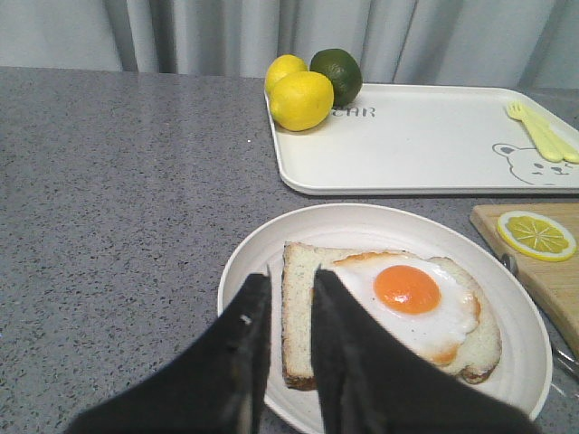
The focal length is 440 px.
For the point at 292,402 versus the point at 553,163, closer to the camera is the point at 292,402.
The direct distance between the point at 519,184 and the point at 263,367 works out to 0.409 m.
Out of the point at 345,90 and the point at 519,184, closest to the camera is the point at 519,184.
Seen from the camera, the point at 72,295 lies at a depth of 0.295 m.
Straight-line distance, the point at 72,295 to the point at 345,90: 0.383 m.
